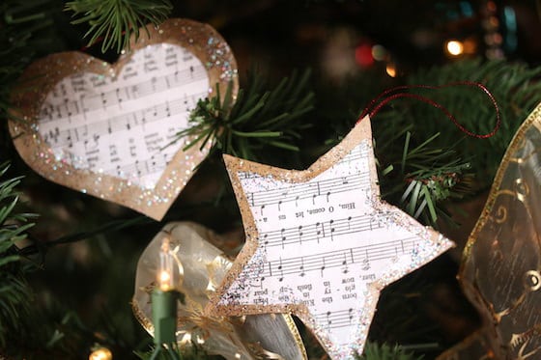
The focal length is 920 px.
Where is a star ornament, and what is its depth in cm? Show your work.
Position in the image: (321, 244)
Edges: (222, 314), (379, 190)
Span in pixels = √((379 - 222)² + (314 - 190)²) = 200 px
Actual span ≈ 7.2 cm
Distance from the camera = focal length · actual span / span in pixels = 920 · 7.2 / 200 = 33.1 cm
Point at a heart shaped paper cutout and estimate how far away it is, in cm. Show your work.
Position in the image: (122, 114)
Edges: (25, 160), (234, 60)
Span in pixels = √((234 - 25)² + (160 - 60)²) = 232 px
Actual span ≈ 9.6 cm
Distance from the camera = focal length · actual span / span in pixels = 920 · 9.6 / 232 = 38.1 cm
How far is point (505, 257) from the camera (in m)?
0.35
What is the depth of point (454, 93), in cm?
40.8
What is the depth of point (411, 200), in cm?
33.5
